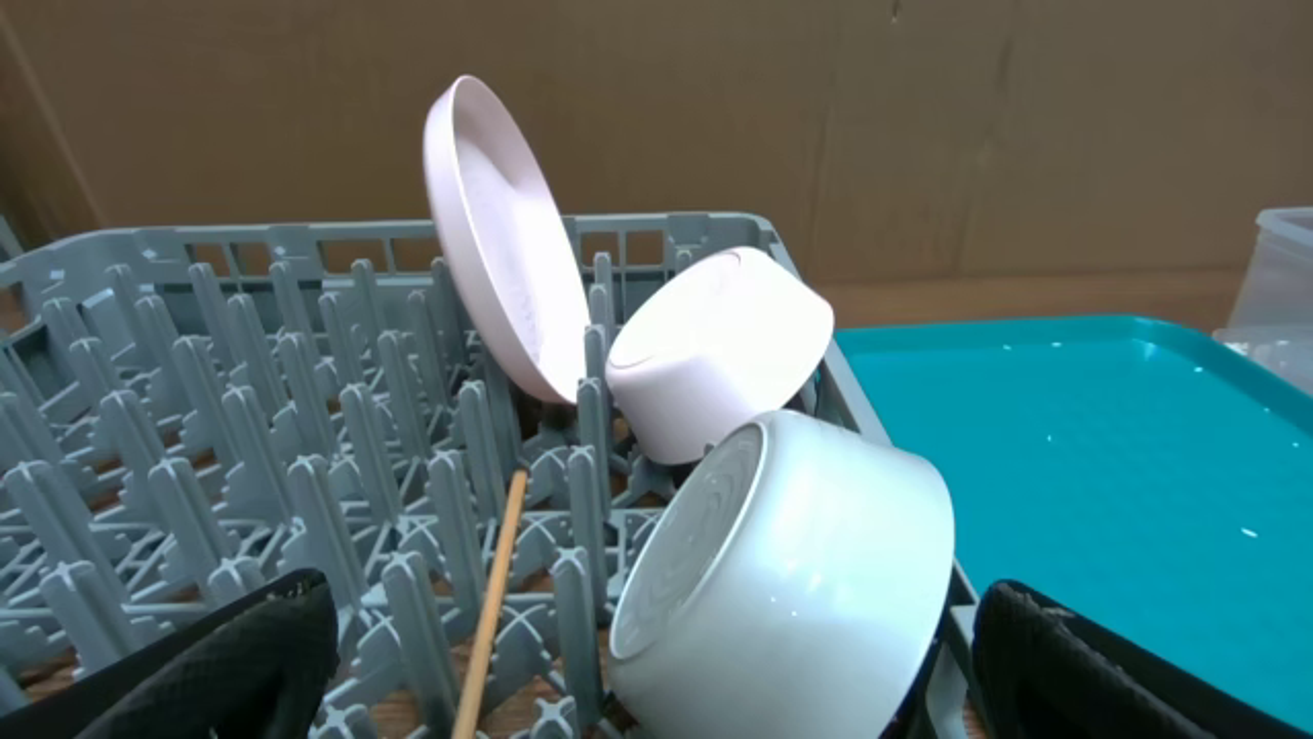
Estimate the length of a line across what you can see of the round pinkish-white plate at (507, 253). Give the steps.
Real size ≈ 15.7 cm
Opposite edges: (447, 89), (564, 400)
Apparent size = √((564 − 447)² + (400 − 89)²) = 332 px
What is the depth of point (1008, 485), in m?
0.366
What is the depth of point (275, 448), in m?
0.347
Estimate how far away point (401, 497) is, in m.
0.340
